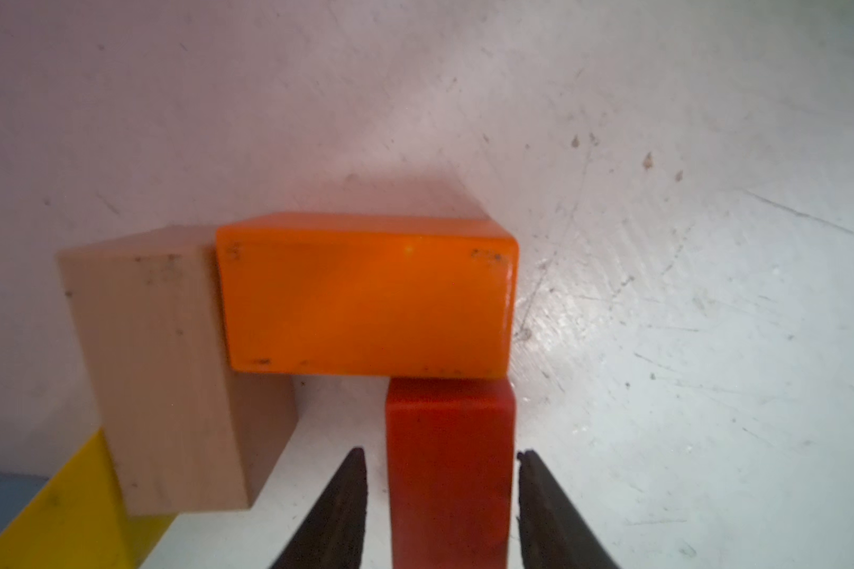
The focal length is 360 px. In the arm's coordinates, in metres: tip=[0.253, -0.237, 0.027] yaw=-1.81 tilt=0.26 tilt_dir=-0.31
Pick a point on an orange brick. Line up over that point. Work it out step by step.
Orange brick: at (367, 297)
Spot straight below the gripper: (439, 469)
Error right in the image ≈ -0.015 m
Error up in the image ≈ 0.049 m
Image right, in the arm's axes = (cos(yaw), sin(yaw)) = (cos(-1.81), sin(-1.81)) = (-0.237, -0.972)
Image up, in the arm's axes = (-sin(yaw), cos(yaw)) = (0.972, -0.237)
Move = error right × image right + error up × image up = -0.015 × (-0.237, -0.972) + 0.049 × (0.972, -0.237) = (0.051, 0.003) m
Target = tip + move = (0.253, -0.237) + (0.051, 0.003) = (0.304, -0.234) m
Distance to move = √(0.051² + 0.003²) = 0.051 m
Lined up before moving (within 0.02 m)? 0.051 ≥ 0.02, so no
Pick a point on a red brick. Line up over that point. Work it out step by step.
Red brick: at (448, 484)
Spot straight below the gripper: (439, 469)
Error right in the image ≈ 0.002 m
Error up in the image ≈ 0.009 m (measured parallel to the ground, though from here the point appears below the landing spot)
Image right, in the arm's axes = (cos(yaw), sin(yaw)) = (cos(-1.81), sin(-1.81)) = (-0.237, -0.972)
Image up, in the arm's axes = (-sin(yaw), cos(yaw)) = (0.972, -0.237)
Move = error right × image right + error up × image up = 0.002 × (-0.237, -0.972) + 0.009 × (0.972, -0.237) = (0.008, -0.004) m
Target = tip + move = (0.253, -0.237) + (0.008, -0.004) = (0.261, -0.241) m
Distance to move = √(0.008² + (-0.004)²) = 0.009 m
Lined up before moving (within 0.02 m)? 0.009 < 0.02, so yes
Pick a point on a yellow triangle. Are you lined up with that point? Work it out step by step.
Yellow triangle: at (72, 517)
Spot straight below the gripper: (439, 469)
Error right in the image ≈ -0.088 m
Error up in the image ≈ -0.002 m
Image right, in the arm's axes = (cos(yaw), sin(yaw)) = (cos(-1.81), sin(-1.81)) = (-0.237, -0.972)
Image up, in the arm's axes = (-sin(yaw), cos(yaw)) = (0.972, -0.237)
Move = error right × image right + error up × image up = -0.088 × (-0.237, -0.972) + (-0.002) × (0.972, -0.237) = (0.019, 0.086) m
Target = tip + move = (0.253, -0.237) + (0.019, 0.086) = (0.272, -0.151) m
Distance to move = √(0.019² + 0.086²) = 0.088 m
Lined up (within 0.02 m)? 0.088 ≥ 0.02, so no
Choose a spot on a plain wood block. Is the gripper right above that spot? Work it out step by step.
Plain wood block: at (159, 353)
Spot straight below the gripper: (439, 469)
Error right in the image ≈ -0.058 m
Error up in the image ≈ 0.037 m
Image right, in the arm's axes = (cos(yaw), sin(yaw)) = (cos(-1.81), sin(-1.81)) = (-0.237, -0.972)
Image up, in the arm's axes = (-sin(yaw), cos(yaw)) = (0.972, -0.237)
Move = error right × image right + error up × image up = -0.058 × (-0.237, -0.972) + 0.037 × (0.972, -0.237) = (0.050, 0.048) m
Target = tip + move = (0.253, -0.237) + (0.050, 0.048) = (0.303, -0.189) m
Distance to move = √(0.050² + 0.048²) = 0.069 m
Lined up (within 0.02 m)? 0.069 ≥ 0.02, so no
